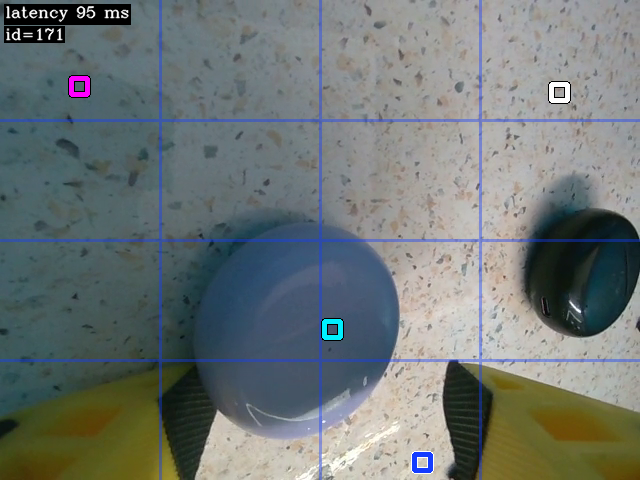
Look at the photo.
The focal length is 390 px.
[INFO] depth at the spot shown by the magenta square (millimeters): 69
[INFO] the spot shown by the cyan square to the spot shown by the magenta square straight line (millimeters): 67
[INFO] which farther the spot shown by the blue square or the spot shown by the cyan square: spot shown by the blue square
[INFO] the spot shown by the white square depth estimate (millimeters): 134
